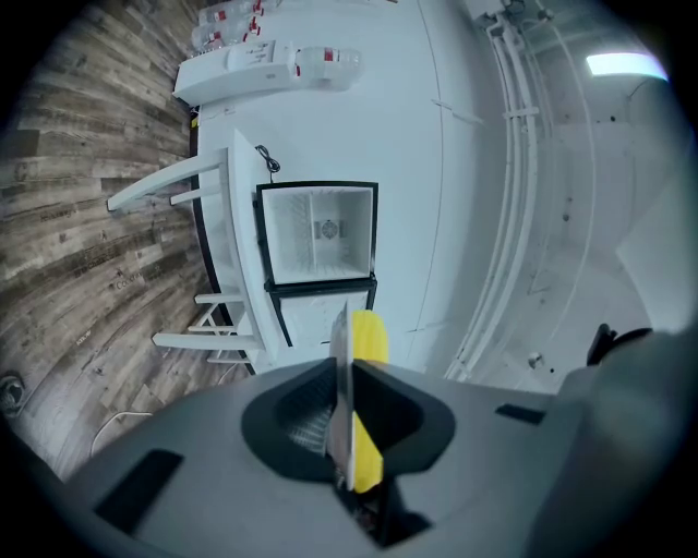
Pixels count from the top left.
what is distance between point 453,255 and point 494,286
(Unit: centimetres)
~56.0 centimetres
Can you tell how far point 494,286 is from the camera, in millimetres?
About 1403 millimetres.
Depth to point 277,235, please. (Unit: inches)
It's about 30.0 inches away.
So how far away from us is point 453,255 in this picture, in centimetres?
Looks like 160.7 centimetres.
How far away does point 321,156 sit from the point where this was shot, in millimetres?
1031 millimetres from the camera.
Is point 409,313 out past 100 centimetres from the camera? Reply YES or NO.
YES
